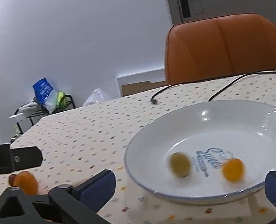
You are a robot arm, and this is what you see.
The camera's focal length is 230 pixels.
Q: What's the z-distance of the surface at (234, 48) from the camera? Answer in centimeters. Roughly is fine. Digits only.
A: 70
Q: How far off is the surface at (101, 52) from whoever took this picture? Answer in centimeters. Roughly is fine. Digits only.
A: 184
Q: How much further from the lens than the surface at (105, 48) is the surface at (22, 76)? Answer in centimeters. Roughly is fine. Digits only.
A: 30
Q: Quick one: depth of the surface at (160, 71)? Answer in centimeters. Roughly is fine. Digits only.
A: 177
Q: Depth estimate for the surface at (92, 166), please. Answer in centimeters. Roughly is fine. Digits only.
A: 35
